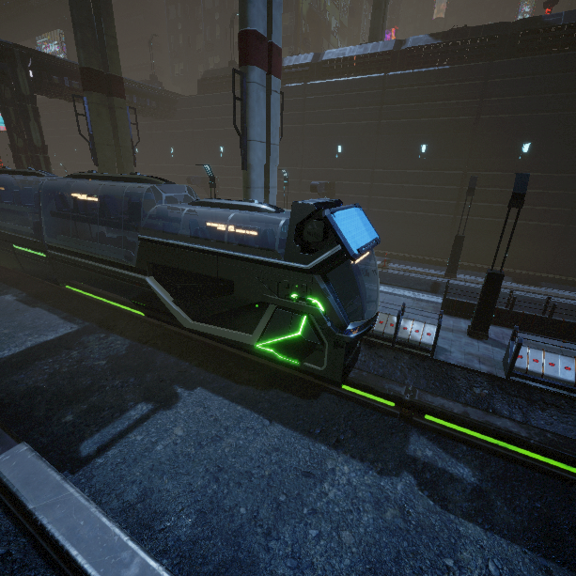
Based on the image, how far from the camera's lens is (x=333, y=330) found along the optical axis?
24.8 ft

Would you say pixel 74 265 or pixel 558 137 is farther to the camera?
pixel 558 137

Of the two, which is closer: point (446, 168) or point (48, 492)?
point (48, 492)

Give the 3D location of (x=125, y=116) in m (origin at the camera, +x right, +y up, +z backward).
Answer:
(-9.63, 10.18, -17.77)

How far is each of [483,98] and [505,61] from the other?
186cm

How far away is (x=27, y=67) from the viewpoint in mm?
19265

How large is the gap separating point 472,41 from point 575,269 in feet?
49.9

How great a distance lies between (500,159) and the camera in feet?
62.3

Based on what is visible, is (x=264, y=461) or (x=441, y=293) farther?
(x=441, y=293)

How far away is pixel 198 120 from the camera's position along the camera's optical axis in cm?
2859

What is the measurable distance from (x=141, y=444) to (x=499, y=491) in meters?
8.43

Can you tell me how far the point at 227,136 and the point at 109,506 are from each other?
28.3 meters

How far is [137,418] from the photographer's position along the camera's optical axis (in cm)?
824

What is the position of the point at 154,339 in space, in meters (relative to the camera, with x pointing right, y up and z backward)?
(-5.42, -2.10, -12.13)

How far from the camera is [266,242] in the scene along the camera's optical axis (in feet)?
33.4

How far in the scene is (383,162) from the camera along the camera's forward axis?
873 inches

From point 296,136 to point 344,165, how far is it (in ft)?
15.7

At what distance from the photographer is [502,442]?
7708 mm

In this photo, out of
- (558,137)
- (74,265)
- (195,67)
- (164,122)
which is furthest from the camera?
(195,67)

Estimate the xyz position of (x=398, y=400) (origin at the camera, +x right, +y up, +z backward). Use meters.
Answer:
(3.23, -3.29, -8.79)

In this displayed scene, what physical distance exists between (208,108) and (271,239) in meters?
24.2

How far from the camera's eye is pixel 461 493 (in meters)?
6.64

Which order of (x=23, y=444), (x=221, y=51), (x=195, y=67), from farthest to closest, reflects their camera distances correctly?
(x=195, y=67) > (x=221, y=51) > (x=23, y=444)
